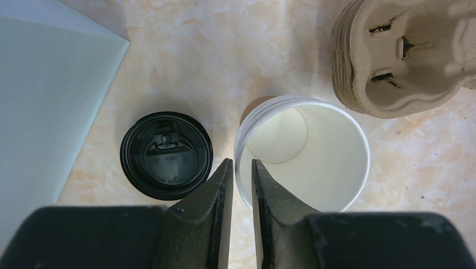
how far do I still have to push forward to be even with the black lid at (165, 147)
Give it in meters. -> 0.07 meters
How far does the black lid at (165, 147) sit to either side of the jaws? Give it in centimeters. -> left: 8 centimeters
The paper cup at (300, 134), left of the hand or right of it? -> right
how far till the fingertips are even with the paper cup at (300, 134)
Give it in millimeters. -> 63 millimeters
